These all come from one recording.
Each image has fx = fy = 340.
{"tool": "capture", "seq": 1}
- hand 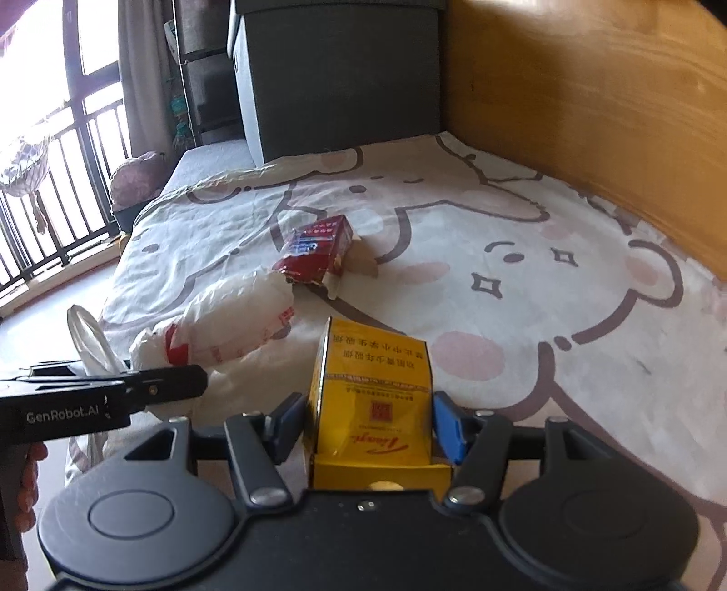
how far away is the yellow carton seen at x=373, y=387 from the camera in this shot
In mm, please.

127

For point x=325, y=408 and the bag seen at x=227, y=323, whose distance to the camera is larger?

bag seen at x=227, y=323

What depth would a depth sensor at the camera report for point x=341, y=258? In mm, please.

272

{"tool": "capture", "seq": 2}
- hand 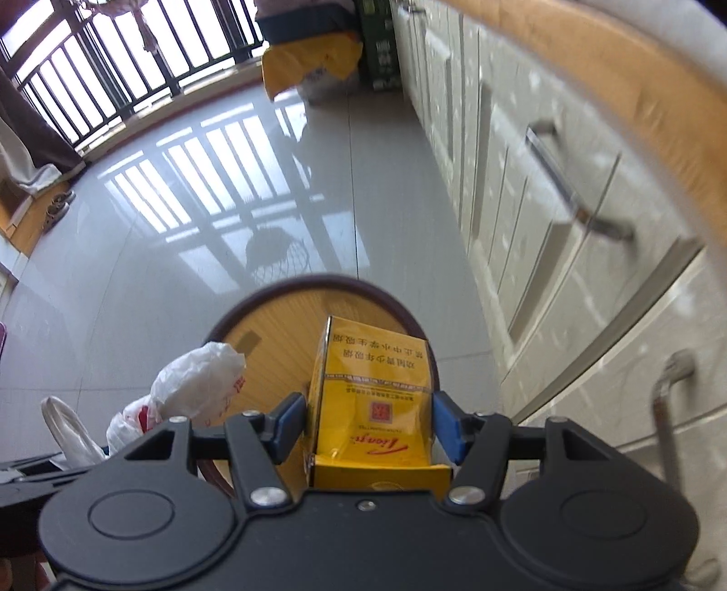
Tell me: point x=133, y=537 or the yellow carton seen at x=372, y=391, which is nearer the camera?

point x=133, y=537

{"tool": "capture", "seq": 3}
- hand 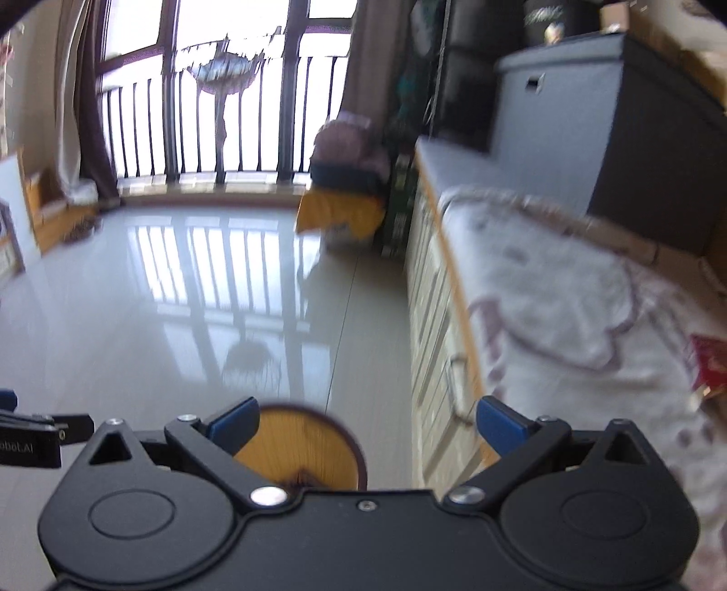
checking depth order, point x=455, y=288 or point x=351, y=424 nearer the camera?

point x=455, y=288

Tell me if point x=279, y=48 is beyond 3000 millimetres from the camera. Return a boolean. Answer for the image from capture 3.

False

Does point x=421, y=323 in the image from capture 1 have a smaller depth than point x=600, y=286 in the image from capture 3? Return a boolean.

True

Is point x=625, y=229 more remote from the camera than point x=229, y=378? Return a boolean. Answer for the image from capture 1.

True

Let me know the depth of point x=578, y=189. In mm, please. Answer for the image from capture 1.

381

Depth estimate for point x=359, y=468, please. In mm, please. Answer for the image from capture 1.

101

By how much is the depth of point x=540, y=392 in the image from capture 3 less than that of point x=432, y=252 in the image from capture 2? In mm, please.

475

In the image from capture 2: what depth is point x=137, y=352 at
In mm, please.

677

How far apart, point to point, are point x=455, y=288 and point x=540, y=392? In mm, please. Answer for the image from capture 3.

192

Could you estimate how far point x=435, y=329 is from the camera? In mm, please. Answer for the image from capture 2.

584

